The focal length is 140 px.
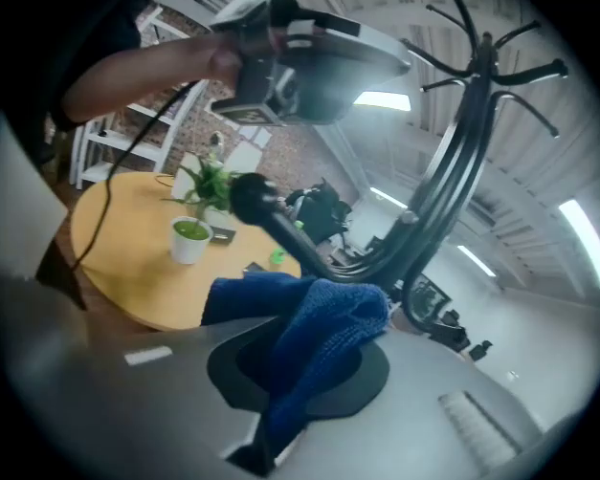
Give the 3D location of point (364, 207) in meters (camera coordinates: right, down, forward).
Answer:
(2.319, -1.196, 4.887)

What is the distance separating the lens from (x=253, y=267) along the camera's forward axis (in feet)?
1.673

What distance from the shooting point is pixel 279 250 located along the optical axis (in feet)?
2.007

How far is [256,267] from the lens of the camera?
52.6 centimetres

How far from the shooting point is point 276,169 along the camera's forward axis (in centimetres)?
274.8

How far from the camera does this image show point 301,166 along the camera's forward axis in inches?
120.13

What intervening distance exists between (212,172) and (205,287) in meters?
0.281

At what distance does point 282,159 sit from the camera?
2676 millimetres

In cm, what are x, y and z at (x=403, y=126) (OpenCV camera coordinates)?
(164.1, -181.4, 162.8)

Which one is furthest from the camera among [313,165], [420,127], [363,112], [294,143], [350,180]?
[350,180]

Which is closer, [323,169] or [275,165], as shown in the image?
[275,165]

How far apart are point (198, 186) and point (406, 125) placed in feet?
9.447

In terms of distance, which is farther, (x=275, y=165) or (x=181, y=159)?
(x=275, y=165)

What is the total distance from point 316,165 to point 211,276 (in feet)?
11.551

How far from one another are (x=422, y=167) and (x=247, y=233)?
3327 mm

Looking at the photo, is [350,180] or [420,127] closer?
[420,127]

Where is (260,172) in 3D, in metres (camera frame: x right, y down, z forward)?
(-0.765, -1.307, 2.601)

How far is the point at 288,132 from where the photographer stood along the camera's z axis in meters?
2.366

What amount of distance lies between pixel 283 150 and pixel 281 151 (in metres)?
0.044

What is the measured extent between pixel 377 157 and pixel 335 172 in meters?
1.212

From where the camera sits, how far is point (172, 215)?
44.9 centimetres

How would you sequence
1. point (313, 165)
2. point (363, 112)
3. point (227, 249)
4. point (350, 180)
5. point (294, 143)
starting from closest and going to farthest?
point (227, 249) < point (363, 112) < point (294, 143) < point (313, 165) < point (350, 180)

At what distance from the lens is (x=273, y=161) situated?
8.494 ft
